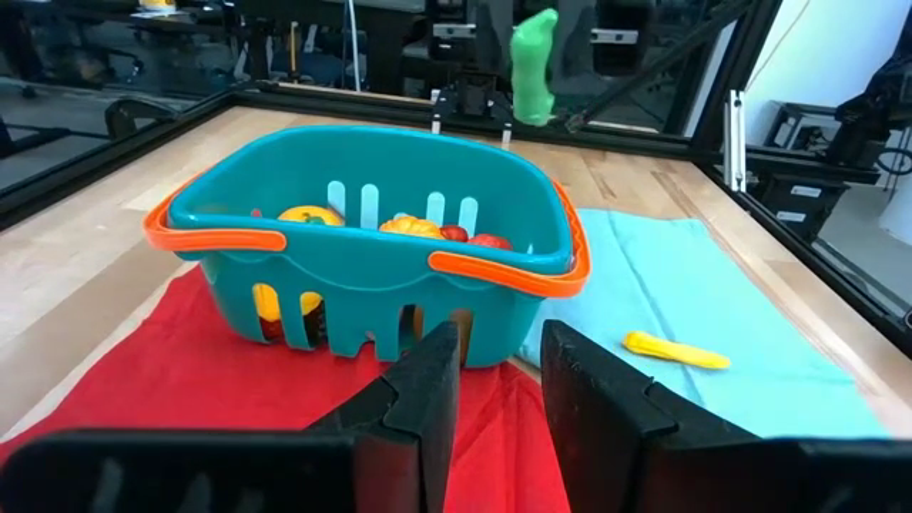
- Along the gripper's pointing direction, how far is the fingertip plane from the light-teal cloth seen at (670,289)?
- around 26.8 centimetres
- Is the light-teal cloth seen at (670,289) to the gripper's left or to its right?
- right
